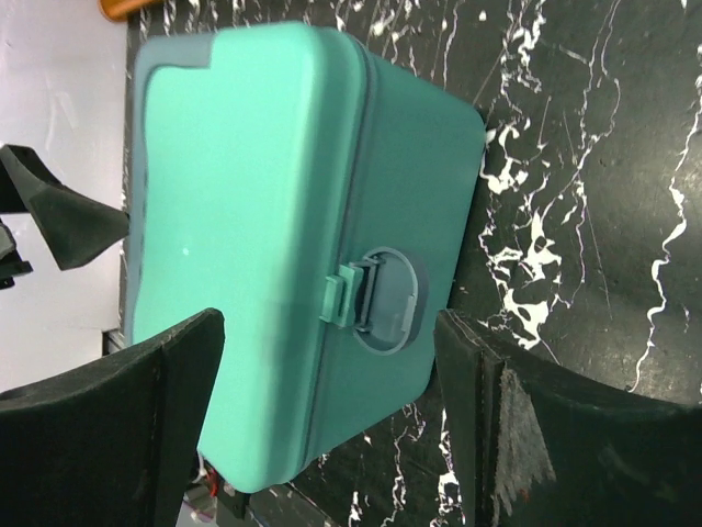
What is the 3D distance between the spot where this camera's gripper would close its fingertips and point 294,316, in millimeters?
36

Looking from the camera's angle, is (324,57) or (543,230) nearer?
(324,57)

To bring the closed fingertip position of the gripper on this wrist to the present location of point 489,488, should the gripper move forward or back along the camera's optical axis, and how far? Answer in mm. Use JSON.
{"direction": "back", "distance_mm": 53}

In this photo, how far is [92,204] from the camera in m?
0.303

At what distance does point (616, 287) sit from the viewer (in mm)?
227

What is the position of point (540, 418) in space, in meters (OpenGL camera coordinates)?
(0.032, -0.025, -0.072)

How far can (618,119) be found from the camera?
0.721 feet

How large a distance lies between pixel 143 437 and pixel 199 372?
0.114 ft

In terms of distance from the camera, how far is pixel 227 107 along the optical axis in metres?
0.185

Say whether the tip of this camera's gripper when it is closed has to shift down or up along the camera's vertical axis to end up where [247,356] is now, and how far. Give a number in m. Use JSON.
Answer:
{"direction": "down", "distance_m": 0.022}

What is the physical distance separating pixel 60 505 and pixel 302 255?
11.9 centimetres

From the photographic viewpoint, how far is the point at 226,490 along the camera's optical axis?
493 mm

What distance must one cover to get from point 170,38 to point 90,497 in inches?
8.46

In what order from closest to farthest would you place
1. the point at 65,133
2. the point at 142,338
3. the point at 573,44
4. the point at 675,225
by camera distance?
the point at 675,225 < the point at 573,44 < the point at 142,338 < the point at 65,133

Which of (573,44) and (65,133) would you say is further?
(65,133)

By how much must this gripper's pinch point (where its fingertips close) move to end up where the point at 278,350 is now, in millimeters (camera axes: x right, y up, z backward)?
(-23, -18, -34)

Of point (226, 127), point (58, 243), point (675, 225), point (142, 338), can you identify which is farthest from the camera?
point (58, 243)

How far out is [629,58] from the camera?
21.5 cm

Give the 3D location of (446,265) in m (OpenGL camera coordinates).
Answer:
(0.059, 0.002, -0.270)

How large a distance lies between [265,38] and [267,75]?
0.014 meters

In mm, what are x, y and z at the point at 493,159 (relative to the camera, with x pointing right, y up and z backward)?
(88, 67, -267)

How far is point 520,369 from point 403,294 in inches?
4.17

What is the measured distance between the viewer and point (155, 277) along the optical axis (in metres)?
0.243

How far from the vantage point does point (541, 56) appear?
243 millimetres

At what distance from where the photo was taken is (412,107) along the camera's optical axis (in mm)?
197

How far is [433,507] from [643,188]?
25.2 cm
